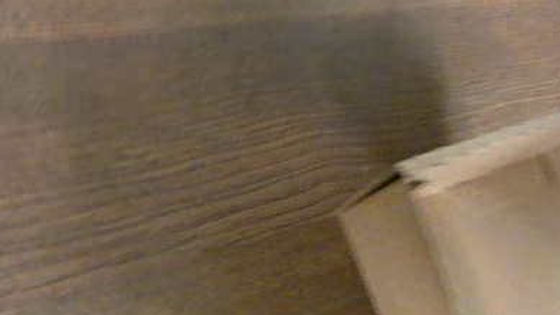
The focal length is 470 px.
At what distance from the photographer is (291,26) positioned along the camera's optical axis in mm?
251

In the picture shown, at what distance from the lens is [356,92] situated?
0.263m

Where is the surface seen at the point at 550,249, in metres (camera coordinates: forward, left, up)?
(0.189, -0.111, -0.038)

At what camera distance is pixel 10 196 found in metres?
0.182

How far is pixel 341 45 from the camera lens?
10.40 inches

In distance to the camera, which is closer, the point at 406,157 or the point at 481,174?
the point at 481,174

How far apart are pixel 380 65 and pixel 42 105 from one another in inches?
7.02

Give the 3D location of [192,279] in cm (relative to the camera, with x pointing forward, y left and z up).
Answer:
(20.7, 3.9, -5.5)

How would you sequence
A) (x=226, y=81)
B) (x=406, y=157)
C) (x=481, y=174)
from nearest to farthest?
1. (x=481, y=174)
2. (x=226, y=81)
3. (x=406, y=157)

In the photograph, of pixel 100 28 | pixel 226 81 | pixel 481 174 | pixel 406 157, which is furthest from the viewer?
pixel 406 157

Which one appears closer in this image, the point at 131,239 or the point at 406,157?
the point at 131,239

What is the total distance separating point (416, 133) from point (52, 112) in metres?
0.194

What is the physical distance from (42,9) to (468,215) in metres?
0.193

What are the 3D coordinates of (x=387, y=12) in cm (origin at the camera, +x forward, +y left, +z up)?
(28.2, -6.4, 8.5)

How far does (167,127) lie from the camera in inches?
8.42

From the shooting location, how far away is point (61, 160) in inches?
7.57

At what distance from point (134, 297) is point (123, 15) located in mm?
125

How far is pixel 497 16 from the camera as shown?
325mm

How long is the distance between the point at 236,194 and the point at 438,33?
0.559ft

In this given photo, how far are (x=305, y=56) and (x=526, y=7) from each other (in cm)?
19.2

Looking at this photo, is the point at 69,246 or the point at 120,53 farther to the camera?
the point at 120,53

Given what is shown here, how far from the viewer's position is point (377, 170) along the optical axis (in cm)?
26.0

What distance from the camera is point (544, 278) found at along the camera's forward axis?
7.18 inches
